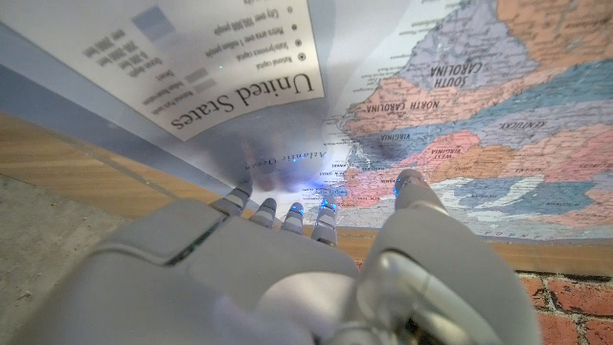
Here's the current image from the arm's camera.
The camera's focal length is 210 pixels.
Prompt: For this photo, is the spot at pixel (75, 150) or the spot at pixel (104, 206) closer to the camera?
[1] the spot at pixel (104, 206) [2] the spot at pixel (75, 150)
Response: 2

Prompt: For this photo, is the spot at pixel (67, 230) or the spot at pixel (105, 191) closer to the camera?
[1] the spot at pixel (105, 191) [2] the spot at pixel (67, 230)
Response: 1

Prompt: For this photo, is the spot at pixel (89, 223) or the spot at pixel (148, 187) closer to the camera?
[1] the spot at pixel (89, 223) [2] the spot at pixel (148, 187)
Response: 2

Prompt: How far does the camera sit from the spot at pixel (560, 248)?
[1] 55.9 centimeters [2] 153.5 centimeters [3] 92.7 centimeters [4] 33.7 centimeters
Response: 4

